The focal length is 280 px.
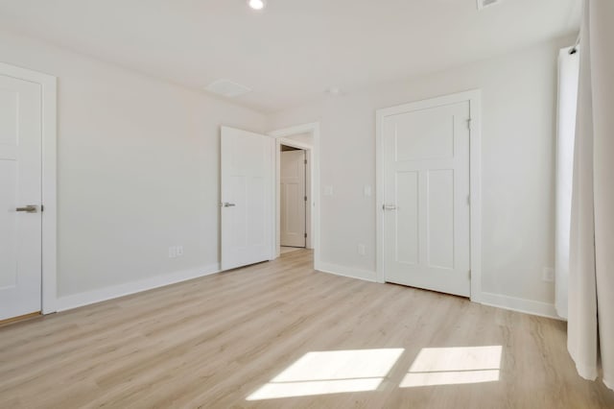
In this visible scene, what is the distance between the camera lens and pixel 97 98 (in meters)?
2.78

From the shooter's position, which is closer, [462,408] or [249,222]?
[462,408]

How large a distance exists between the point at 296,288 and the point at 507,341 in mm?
1926

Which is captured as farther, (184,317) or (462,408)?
(184,317)

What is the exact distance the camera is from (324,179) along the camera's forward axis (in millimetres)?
3900

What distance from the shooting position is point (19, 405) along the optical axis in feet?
4.51

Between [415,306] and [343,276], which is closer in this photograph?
[415,306]

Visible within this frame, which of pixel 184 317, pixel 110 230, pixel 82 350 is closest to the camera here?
pixel 82 350

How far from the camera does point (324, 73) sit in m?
3.10

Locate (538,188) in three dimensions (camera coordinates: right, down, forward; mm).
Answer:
(2041, -139, 2479)

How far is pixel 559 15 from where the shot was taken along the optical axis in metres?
2.10

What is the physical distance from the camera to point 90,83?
2729 mm

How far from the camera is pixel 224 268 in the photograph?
3.84 meters

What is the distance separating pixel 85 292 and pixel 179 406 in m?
2.01

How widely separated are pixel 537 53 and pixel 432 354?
268cm

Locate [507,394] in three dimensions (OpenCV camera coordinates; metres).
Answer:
(1.04, 0.98, 1.45)

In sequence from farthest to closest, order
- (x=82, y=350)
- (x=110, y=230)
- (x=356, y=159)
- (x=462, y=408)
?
1. (x=356, y=159)
2. (x=110, y=230)
3. (x=82, y=350)
4. (x=462, y=408)

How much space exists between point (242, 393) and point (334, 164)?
289 centimetres

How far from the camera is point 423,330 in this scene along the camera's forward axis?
216 cm

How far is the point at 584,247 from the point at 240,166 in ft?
11.9

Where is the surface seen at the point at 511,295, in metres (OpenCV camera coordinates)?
(1.88, 0.83, 2.59)

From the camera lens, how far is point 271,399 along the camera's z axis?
1.41 metres

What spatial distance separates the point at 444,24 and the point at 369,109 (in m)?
1.33
